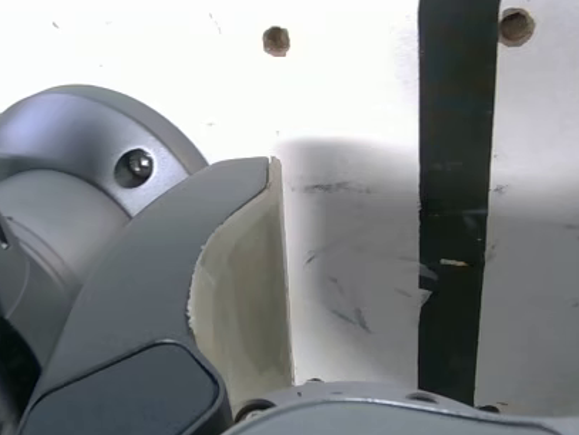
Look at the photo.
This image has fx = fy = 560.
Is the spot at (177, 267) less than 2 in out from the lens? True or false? False.
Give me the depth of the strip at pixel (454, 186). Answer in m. Roughly 0.167 m.
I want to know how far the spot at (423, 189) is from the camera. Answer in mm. About 171 mm.
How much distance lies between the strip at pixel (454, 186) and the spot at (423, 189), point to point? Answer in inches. The distance is about 0.4 in.
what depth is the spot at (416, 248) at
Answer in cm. Approximately 18.1 cm.
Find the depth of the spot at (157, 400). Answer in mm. It's 67 mm away.
